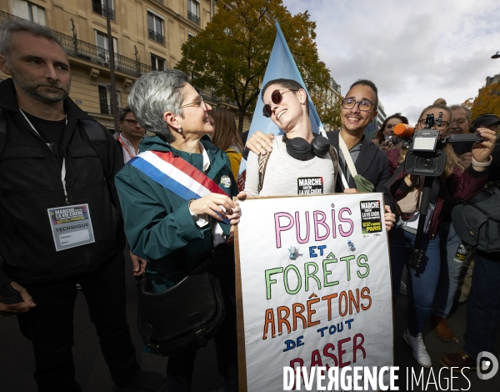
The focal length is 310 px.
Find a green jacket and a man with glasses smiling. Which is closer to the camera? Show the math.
Green jacket: pixel (168, 216), depth ≈ 97.2 cm
Man with glasses smiling: pixel (353, 143), depth ≈ 148.2 cm
Comparison: 97.2 < 148.2
Answer: green jacket
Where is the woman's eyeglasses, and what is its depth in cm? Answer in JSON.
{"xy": [275, 100], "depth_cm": 119.4}
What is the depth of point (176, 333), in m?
1.061
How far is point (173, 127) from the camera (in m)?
1.122
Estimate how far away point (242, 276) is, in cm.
99.4
